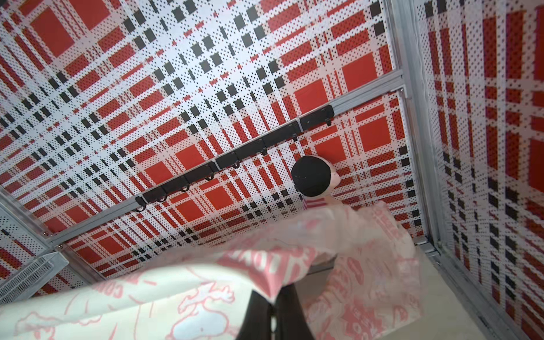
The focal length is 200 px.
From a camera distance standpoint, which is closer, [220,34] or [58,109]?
[220,34]

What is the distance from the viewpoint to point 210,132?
52.9 centimetres

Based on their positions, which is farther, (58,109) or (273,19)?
(58,109)

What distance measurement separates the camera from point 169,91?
48.6cm

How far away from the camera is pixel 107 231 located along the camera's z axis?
2.301 ft

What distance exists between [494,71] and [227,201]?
0.62 metres

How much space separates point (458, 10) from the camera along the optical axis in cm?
28.5

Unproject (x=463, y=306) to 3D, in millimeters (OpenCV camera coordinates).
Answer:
(409, 272, 424)

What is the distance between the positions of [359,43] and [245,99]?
279 millimetres

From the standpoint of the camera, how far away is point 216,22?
0.42 meters

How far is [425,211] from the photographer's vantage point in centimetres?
55.7

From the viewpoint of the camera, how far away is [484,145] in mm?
319

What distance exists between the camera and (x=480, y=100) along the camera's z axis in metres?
0.30

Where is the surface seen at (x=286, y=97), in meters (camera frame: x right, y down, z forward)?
(0.035, -0.166, 0.483)

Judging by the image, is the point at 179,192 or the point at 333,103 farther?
the point at 179,192

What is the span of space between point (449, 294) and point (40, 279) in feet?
3.74

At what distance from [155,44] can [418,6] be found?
0.54m
